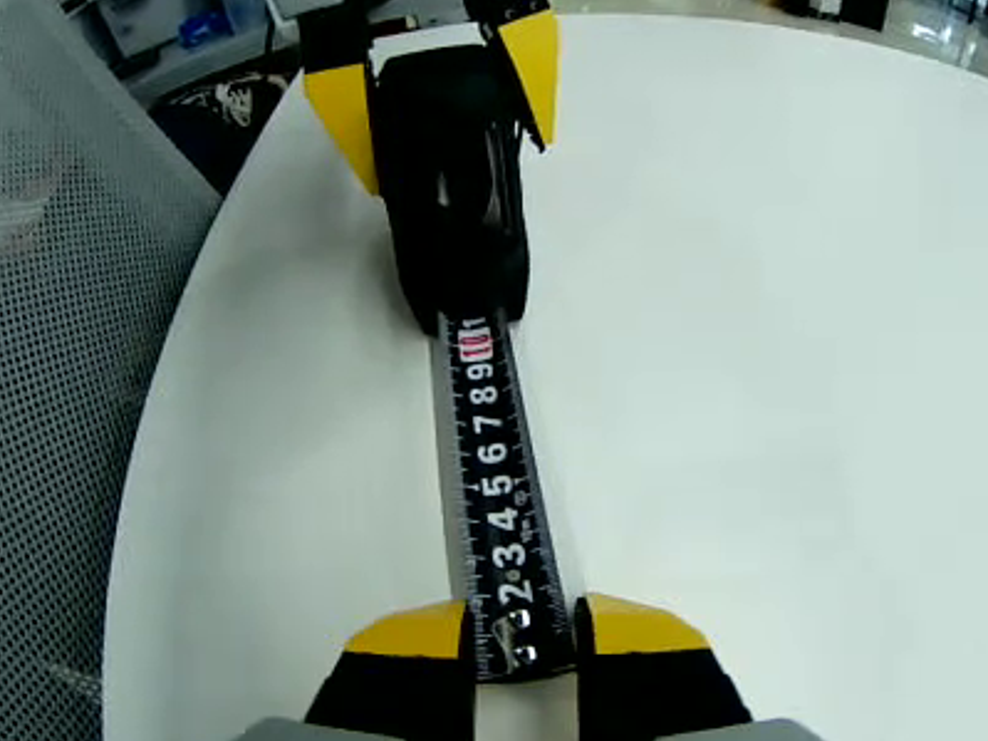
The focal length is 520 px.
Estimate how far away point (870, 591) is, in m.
0.120
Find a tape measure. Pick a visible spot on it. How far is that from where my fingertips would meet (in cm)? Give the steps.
Where the fingertips would meet: at (547, 595), depth ≈ 12.5 cm
Tape measure: at (518, 603), depth ≈ 11.5 cm
Forward = object depth − fingertip depth = 11.5 − 12.5 = -1.0 cm
Right of the fingertips ≈ -0.7 cm
Down from the fingertips ≈ -0.3 cm
Total distance = √(forward² + right² + down²) = √((-1.0)² + (-0.7)² + (-0.3)²) = 1.3 cm
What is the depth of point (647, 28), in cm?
43.4
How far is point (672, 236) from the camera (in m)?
0.219
